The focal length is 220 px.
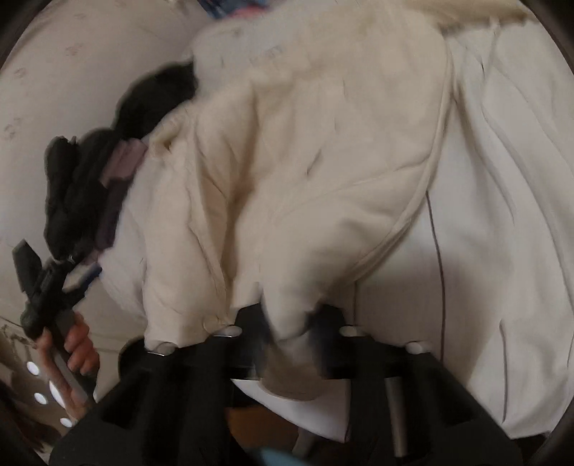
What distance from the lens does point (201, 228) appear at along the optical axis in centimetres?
14.4

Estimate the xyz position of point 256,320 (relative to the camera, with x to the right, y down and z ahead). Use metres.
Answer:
(-0.012, 0.036, 0.085)

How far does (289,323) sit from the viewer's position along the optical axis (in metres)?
0.09

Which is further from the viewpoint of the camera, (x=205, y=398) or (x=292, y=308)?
(x=292, y=308)

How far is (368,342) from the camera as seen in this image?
6.9 cm

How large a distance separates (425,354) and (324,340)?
39 millimetres

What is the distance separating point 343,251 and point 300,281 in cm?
2.5

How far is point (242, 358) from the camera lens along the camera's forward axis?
66 millimetres

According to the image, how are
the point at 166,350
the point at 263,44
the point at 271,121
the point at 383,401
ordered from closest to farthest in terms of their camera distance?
the point at 383,401 → the point at 166,350 → the point at 271,121 → the point at 263,44

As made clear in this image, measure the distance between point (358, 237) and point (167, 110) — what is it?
0.74 metres

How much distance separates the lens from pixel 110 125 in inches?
17.87

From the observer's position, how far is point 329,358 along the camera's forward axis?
65mm

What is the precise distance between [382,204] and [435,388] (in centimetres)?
8.5

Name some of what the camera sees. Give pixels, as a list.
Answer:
- jacket (305, 161)

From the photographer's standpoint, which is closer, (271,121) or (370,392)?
(370,392)

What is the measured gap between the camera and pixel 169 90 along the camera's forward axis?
56.9 cm

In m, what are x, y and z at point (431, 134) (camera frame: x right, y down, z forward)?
(0.088, -0.060, 0.103)

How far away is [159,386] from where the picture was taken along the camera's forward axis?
0.149ft
